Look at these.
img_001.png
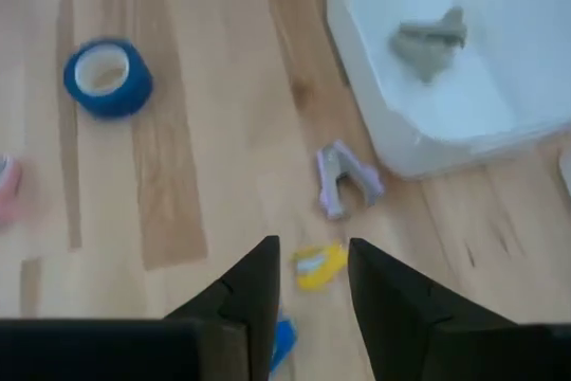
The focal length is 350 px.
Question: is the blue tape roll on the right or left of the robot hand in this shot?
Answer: left

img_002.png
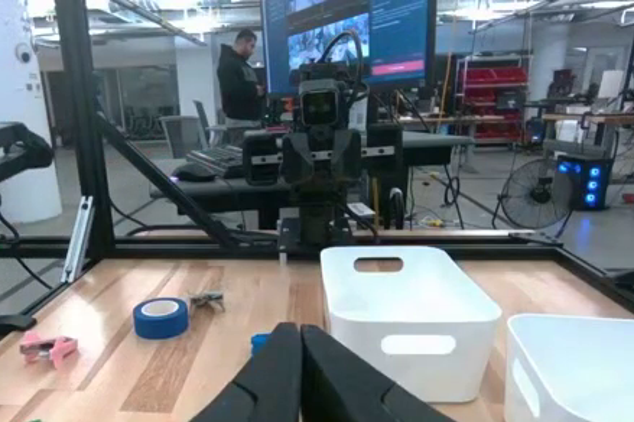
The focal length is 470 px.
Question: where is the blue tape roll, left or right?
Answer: left

